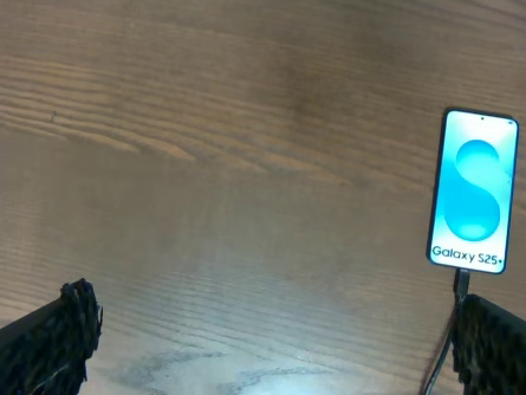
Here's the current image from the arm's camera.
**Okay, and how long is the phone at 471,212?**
Roughly 157 mm.

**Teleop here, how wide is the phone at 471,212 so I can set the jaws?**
About 76 mm.

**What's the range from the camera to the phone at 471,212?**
That's 375 mm.

